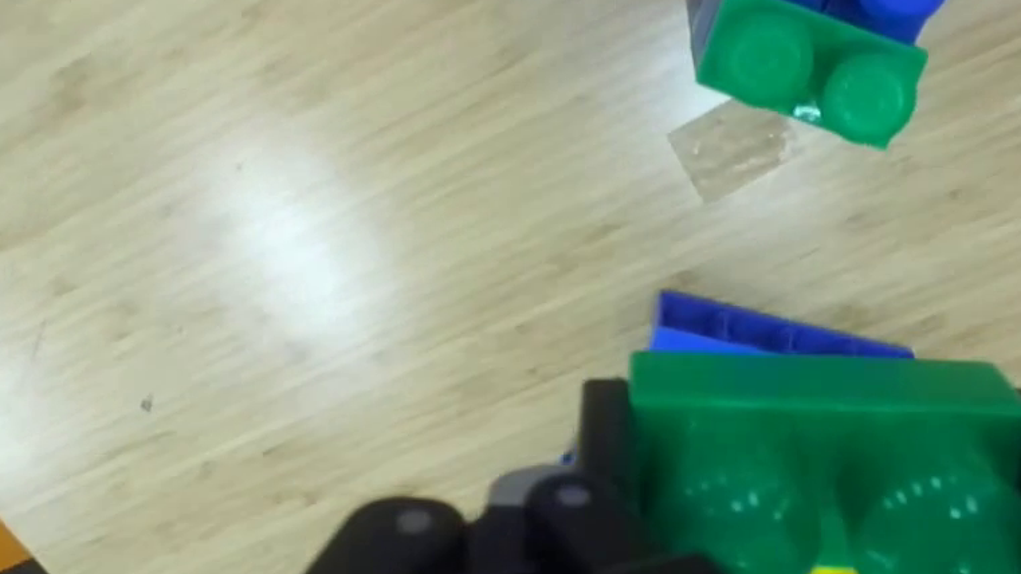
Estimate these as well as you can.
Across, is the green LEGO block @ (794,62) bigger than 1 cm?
Yes.
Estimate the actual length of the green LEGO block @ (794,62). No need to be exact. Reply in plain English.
Best guess, 6 cm.
